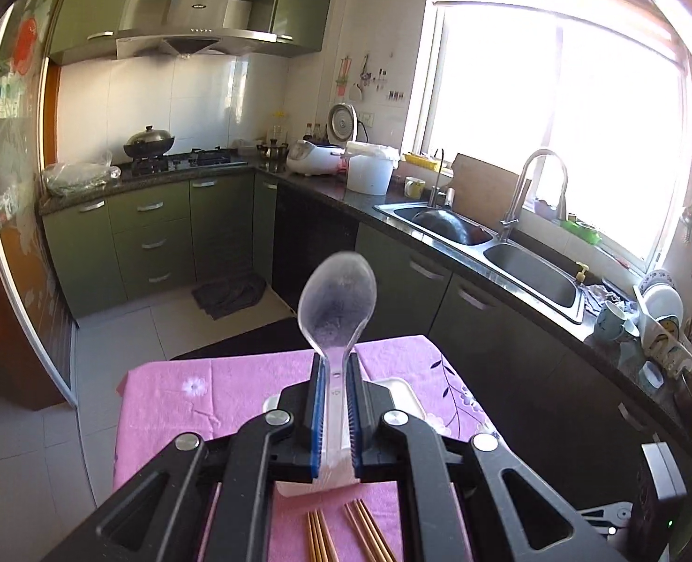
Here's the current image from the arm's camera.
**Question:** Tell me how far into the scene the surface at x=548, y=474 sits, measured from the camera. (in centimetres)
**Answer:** About 59 cm from the camera.

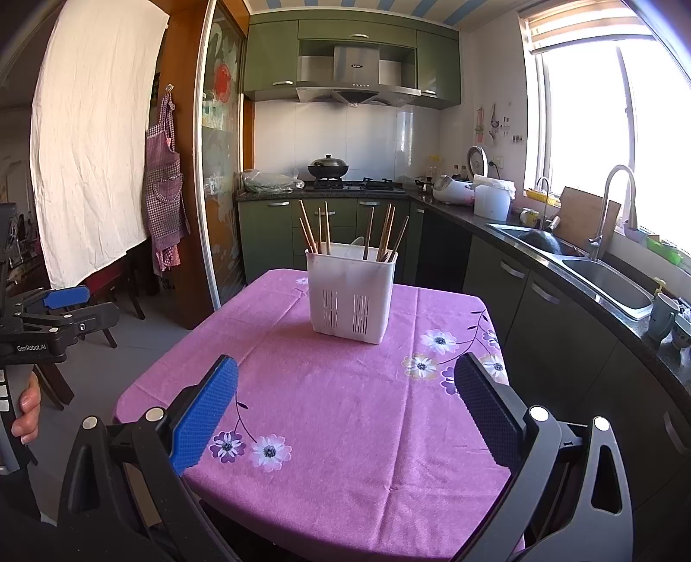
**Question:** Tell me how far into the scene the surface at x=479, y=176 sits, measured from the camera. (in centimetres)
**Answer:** About 119 cm from the camera.

